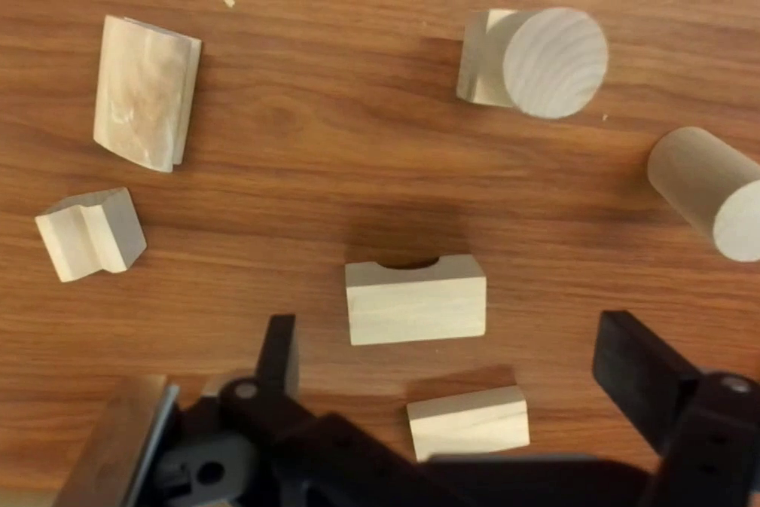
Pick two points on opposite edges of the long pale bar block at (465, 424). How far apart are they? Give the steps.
Actual span: about 6.2 cm
Edges: (410, 434), (527, 414)
Span in pixels = sqrt((527 - 410)^2 + (434 - 414)^2) = 119 px
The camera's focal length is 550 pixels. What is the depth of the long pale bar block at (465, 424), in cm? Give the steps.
Depth = focal length * actual span / span in pixels = 550 * 6.2 / 119 = 28.7 cm
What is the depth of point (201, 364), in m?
0.29
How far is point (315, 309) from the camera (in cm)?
28.0
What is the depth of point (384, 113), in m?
0.24
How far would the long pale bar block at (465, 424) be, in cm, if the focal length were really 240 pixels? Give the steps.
Depth = focal length * actual span / span in pixels = 240 * 6.2 / 119 = 12.5 cm
